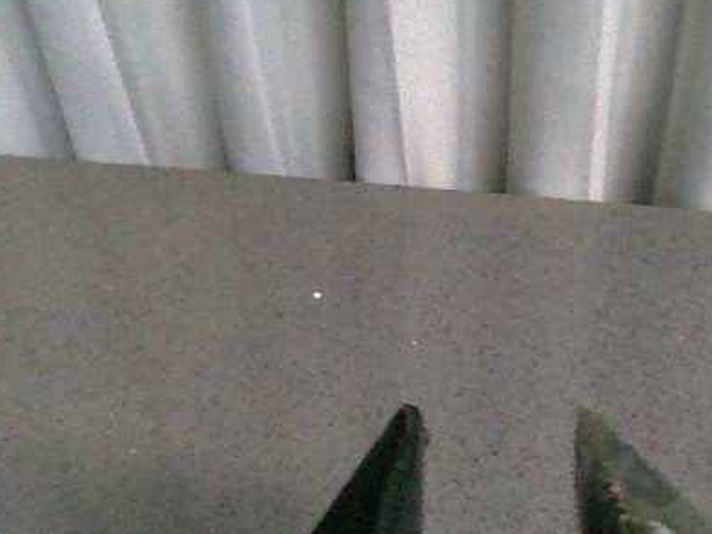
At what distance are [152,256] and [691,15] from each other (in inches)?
17.10

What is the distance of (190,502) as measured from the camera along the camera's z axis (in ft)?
1.21

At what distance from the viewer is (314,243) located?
1.861ft

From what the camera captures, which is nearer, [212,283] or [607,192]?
[212,283]

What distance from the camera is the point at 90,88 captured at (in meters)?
0.64

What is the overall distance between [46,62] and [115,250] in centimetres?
19.0

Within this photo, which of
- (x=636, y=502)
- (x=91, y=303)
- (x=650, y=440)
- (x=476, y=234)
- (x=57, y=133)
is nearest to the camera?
(x=636, y=502)

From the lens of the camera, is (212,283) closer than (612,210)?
Yes

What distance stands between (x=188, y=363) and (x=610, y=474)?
1.322 ft

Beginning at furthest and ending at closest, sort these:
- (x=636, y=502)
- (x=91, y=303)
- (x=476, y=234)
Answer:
1. (x=476, y=234)
2. (x=91, y=303)
3. (x=636, y=502)

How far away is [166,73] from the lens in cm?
62.8

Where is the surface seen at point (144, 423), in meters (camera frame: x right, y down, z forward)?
(-0.117, 0.087, 0.417)

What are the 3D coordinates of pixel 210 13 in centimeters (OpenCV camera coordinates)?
(-11.1, -19.5, 57.4)

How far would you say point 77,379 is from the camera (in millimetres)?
452

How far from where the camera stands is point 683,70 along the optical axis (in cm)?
52.4

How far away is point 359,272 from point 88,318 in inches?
7.32

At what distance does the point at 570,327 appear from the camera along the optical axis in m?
0.46

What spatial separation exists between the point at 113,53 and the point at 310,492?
1.385 ft

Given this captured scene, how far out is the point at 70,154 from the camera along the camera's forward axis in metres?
0.72

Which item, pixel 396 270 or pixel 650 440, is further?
pixel 396 270

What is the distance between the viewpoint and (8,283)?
1.788 feet

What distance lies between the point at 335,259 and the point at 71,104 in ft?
0.94

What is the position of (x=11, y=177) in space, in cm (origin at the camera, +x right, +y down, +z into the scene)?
(-31.2, -8.1, 69.5)
